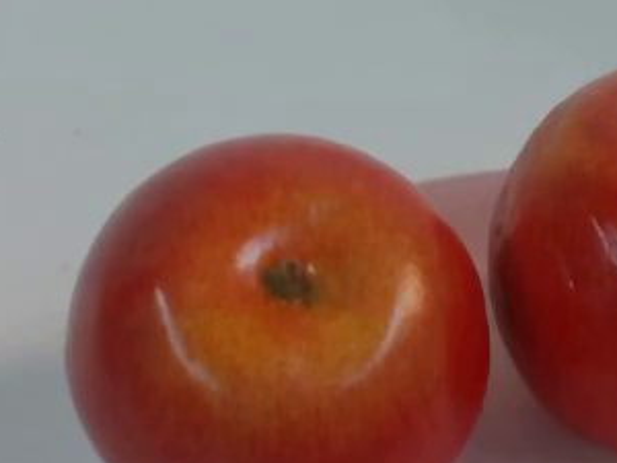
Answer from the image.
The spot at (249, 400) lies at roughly 6.5in from the camera.
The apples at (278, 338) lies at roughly 6.6in from the camera.
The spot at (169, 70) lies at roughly 12.1in from the camera.
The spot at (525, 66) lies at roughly 11.8in from the camera.
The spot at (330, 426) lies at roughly 6.5in from the camera.
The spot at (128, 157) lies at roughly 11.3in from the camera.
